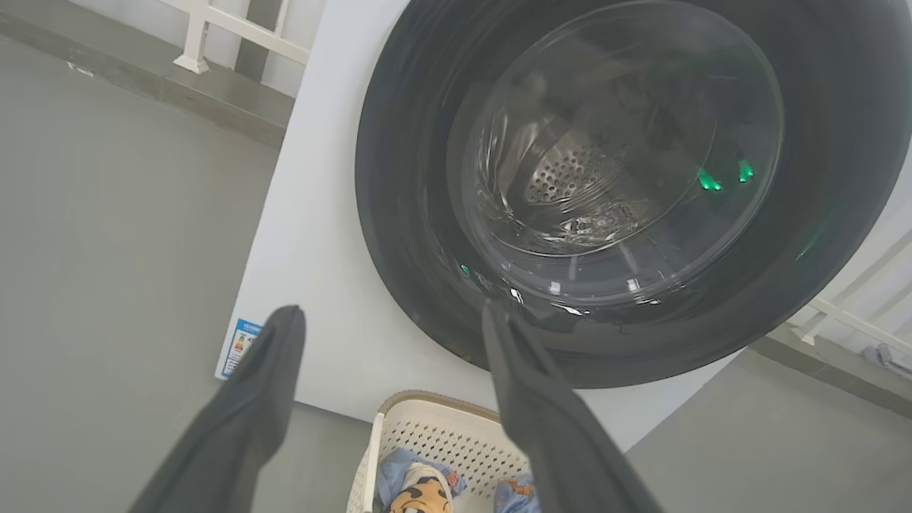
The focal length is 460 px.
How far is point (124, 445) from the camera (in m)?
0.511
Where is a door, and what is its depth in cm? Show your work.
Pixel: (407, 187)
Opposite edges: (355, 147), (908, 147)
Span in the image = 908 - 355 = 553 px
True span ≈ 47.3 cm
Distance from the camera = focal length · true span / span in the image = 460 · 47.3 / 553 = 39.3 cm
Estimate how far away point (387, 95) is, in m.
0.377
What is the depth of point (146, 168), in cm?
93.3
